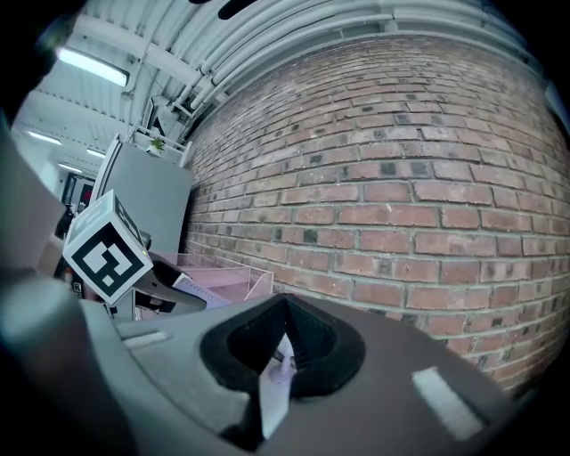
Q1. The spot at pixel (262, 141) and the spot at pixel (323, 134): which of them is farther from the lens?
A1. The spot at pixel (262, 141)

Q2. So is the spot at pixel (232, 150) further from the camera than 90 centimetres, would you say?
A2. Nope

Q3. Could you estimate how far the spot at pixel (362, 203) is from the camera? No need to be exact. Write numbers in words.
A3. Twenty-nine centimetres

